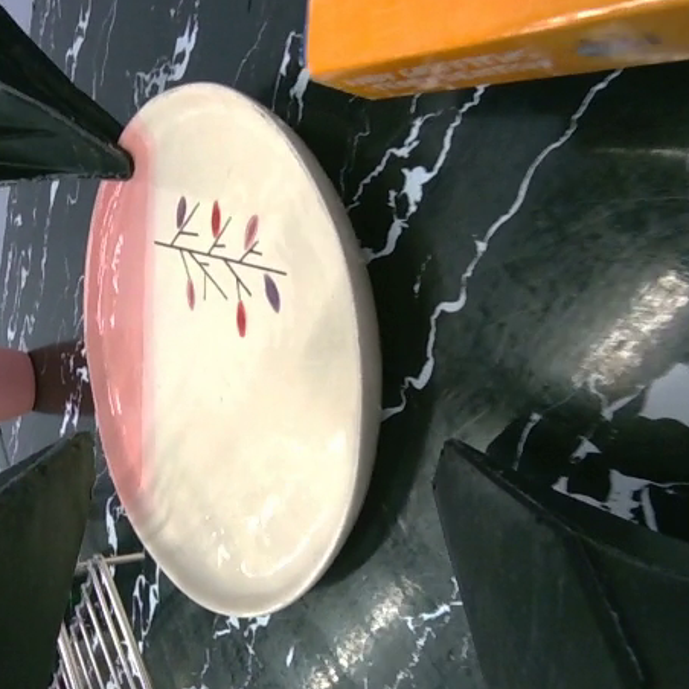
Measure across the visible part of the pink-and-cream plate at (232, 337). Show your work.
Real span ≈ 19.2 cm
Edge pixels: (190, 86), (275, 610)
Span in the image = √((275 - 190)² + (610 - 86)²) = 531 px
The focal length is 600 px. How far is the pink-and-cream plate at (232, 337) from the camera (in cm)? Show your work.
Distance = focal length · real span / span in the image = 600 · 19.2 / 531 = 21.7 cm
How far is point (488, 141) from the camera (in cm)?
14.7
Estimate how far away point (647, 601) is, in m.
0.065
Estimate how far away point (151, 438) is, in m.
0.293
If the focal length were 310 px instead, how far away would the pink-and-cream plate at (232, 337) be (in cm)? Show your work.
Distance = focal length · real span / span in the image = 310 · 19.2 / 531 = 11.2 cm
